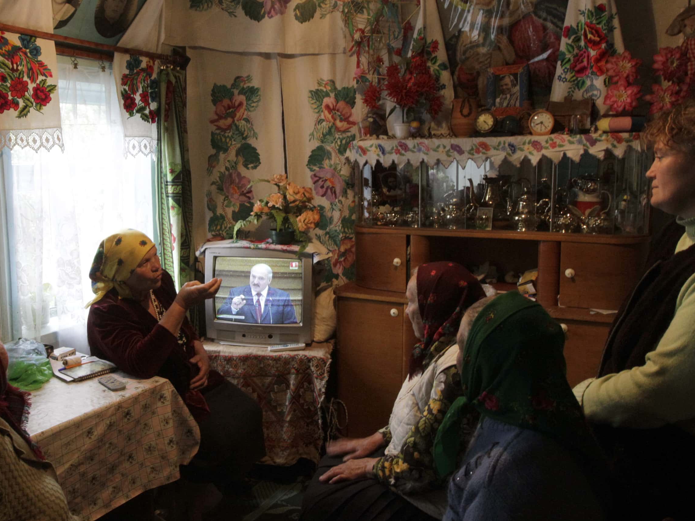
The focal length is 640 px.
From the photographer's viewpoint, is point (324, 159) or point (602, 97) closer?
point (602, 97)

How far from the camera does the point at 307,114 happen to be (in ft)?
11.0

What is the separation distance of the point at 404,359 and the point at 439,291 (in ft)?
3.80

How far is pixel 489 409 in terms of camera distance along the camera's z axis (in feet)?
4.02

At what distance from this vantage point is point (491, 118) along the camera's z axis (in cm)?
287

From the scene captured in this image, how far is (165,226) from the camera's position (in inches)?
126

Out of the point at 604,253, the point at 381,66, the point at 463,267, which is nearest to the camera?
the point at 463,267

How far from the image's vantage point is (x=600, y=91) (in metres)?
2.80

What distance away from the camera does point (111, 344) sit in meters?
2.29

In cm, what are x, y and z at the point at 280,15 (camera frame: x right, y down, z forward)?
(-35, -127, 326)

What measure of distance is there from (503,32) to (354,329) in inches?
61.4

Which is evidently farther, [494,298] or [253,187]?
[253,187]

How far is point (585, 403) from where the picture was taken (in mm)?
1595

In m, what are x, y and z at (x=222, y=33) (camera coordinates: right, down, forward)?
(-0.66, -1.19, 3.27)

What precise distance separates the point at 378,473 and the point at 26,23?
6.78ft

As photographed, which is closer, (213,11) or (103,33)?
(103,33)

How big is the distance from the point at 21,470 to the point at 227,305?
1.80m

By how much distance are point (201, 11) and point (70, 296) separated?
1616mm

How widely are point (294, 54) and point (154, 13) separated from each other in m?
0.75

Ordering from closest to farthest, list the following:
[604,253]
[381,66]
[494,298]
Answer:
[494,298] < [604,253] < [381,66]

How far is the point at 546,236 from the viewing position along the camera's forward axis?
9.20 feet

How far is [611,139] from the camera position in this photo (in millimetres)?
2631

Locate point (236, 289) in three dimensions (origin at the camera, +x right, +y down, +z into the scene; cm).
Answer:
(-54, 14, 303)
